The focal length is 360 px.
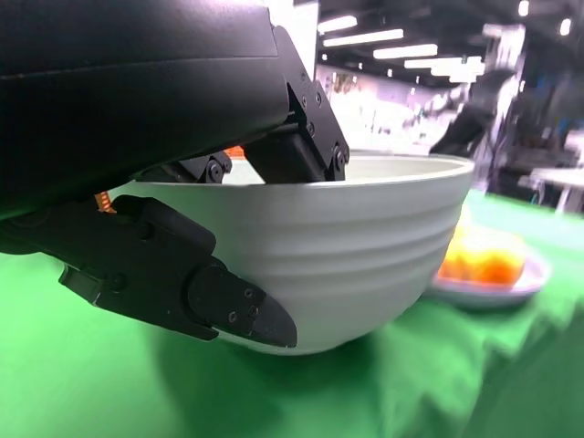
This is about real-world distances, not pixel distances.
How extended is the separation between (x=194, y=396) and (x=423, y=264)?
0.419ft

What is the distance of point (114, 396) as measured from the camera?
6.71 inches

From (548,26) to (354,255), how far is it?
5.118m

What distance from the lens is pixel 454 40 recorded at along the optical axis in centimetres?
435.1

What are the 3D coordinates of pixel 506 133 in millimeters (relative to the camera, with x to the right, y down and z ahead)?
(1817, -750, 3094)

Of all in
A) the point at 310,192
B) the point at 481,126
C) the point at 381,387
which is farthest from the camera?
the point at 481,126

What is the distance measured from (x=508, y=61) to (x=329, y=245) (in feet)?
9.665

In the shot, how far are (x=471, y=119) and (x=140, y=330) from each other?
2027 mm

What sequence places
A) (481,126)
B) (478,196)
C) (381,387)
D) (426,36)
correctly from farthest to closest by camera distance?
(426,36) > (481,126) > (478,196) > (381,387)

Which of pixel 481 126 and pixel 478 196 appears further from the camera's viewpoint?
pixel 481 126

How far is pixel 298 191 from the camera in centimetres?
12.9

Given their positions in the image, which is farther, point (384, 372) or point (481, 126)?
point (481, 126)

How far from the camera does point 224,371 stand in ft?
0.636

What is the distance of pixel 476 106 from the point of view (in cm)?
184.4

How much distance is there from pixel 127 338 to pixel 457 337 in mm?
212

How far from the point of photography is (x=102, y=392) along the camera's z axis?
172 millimetres

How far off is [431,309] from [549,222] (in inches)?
17.56

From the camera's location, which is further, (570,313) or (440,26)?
(440,26)

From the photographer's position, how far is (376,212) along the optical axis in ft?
0.447

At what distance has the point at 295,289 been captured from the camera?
14.6 cm

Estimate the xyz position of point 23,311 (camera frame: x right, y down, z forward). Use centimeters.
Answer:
(-17.4, 5.8, 22.3)

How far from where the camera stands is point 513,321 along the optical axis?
269 millimetres

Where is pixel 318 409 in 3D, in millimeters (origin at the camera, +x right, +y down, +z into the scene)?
(10, 93, 176)
